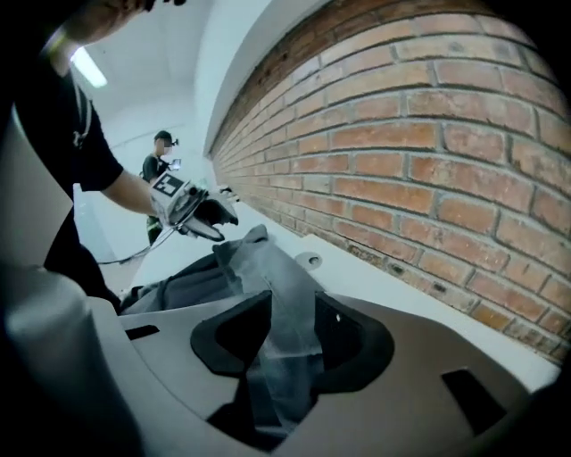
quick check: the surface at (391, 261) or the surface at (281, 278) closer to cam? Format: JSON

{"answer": "surface at (281, 278)"}

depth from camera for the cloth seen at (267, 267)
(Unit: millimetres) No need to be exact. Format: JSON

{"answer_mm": 264}

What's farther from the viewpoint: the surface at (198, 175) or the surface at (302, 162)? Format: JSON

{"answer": "surface at (198, 175)"}

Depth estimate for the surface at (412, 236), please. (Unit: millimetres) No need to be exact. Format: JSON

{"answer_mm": 222}

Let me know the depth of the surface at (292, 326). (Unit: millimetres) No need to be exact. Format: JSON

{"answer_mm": 158}

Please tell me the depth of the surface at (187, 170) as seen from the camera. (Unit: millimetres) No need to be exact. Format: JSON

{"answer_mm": 2053}

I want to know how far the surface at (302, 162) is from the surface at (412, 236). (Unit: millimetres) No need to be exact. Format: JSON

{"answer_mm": 366}

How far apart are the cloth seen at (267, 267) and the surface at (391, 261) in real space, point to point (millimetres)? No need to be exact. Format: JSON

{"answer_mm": 290}

